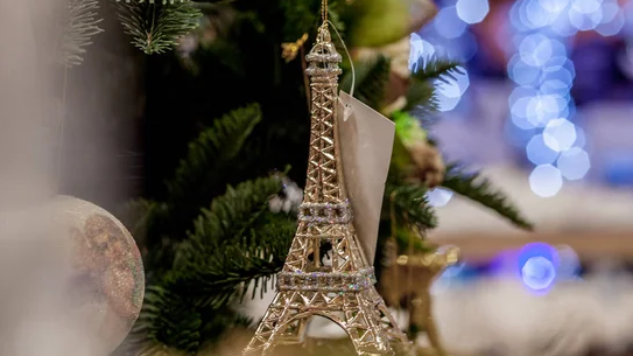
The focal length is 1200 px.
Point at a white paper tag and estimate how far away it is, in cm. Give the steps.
Pixel: (365, 165)
Endpoints: (361, 102), (371, 263)
Size in the image = √((371 − 361)² + (263 − 102)²) = 161 px
Actual size ≈ 7.1 cm
Depth = focal length × actual size / size in the image = 1200 × 7.1 / 161 = 52.9 cm
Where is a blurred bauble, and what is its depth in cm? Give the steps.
Pixel: (103, 272)
Endpoints: (85, 201), (119, 343)
Size in the image = √((119 − 85)² + (343 − 201)²) = 146 px
Actual size ≈ 5.6 cm
Depth = focal length × actual size / size in the image = 1200 × 5.6 / 146 = 46.0 cm
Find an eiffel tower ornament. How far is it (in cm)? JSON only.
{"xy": [330, 237], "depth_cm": 53.7}
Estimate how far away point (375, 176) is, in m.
0.524
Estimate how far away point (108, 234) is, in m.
0.466
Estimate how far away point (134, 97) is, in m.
0.617
